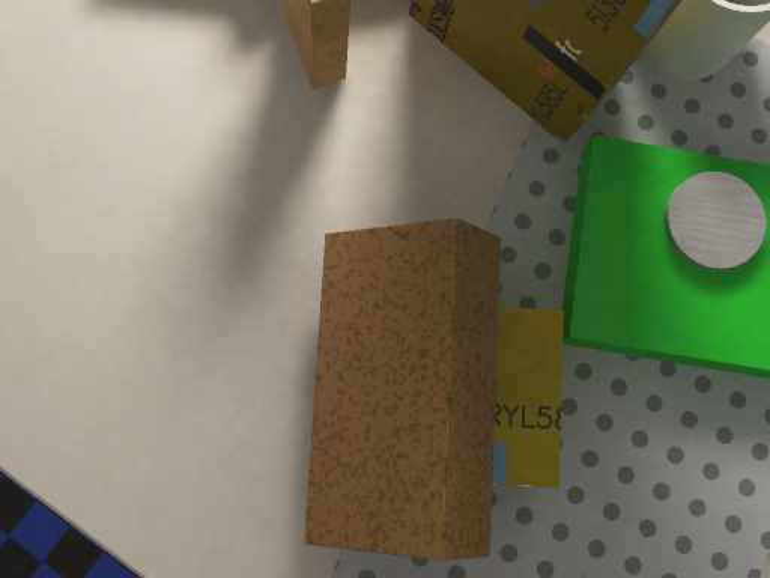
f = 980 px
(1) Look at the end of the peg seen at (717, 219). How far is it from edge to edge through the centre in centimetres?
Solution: 5.2 centimetres
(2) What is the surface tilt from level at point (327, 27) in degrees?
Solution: 90 deg
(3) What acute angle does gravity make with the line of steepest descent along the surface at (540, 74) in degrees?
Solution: 0 deg
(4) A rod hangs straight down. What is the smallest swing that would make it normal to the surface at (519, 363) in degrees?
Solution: 0 deg
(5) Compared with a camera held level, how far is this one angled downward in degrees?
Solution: 79 deg
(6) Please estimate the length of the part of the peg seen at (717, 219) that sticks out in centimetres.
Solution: 0.8 centimetres
